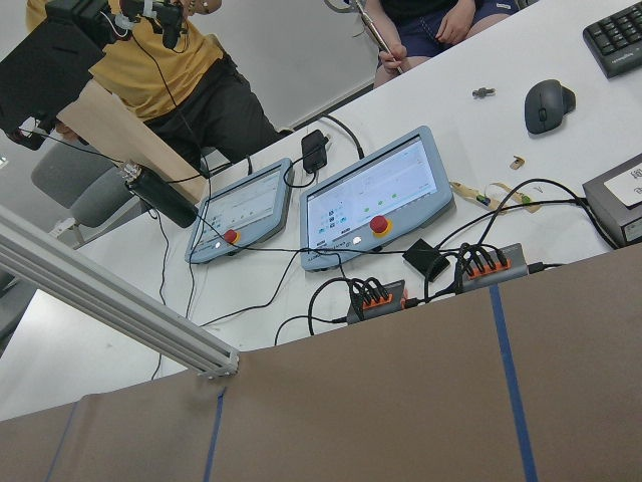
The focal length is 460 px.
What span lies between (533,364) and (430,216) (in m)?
0.33

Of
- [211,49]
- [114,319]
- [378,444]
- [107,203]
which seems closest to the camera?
[378,444]

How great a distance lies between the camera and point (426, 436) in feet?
1.52

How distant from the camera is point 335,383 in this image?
1.847ft

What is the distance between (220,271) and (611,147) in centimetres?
77.6

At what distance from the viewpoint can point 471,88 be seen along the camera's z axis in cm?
89.4

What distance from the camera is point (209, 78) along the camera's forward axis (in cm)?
150.1

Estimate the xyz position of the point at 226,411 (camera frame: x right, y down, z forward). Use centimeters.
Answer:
(-13.3, 23.7, 64.1)

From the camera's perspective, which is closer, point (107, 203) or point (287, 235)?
point (287, 235)

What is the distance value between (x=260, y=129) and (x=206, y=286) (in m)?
0.64

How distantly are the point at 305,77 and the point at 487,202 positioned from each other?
194.2 cm

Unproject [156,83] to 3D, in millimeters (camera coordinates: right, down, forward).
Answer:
(-526, -495, 1476)

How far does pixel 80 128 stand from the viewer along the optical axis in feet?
3.73

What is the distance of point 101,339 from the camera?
3.872ft

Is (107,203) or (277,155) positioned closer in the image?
(277,155)

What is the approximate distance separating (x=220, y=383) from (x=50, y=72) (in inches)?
31.97

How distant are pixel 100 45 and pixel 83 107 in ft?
0.58

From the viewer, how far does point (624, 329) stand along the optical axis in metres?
0.42

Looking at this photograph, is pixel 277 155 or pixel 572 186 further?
pixel 277 155

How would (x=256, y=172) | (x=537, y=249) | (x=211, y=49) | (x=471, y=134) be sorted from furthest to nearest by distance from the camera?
1. (x=211, y=49)
2. (x=256, y=172)
3. (x=471, y=134)
4. (x=537, y=249)

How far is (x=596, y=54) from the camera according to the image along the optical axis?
74.7 centimetres

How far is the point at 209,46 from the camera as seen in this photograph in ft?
5.05

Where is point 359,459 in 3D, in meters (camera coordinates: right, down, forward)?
(0.040, 0.233, 0.491)
